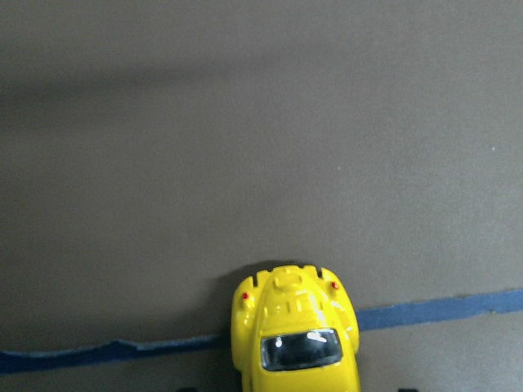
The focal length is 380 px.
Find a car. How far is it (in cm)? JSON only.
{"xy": [295, 332], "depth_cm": 12.4}
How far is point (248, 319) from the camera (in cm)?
13.1
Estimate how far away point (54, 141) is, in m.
0.144
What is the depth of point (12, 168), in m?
0.144
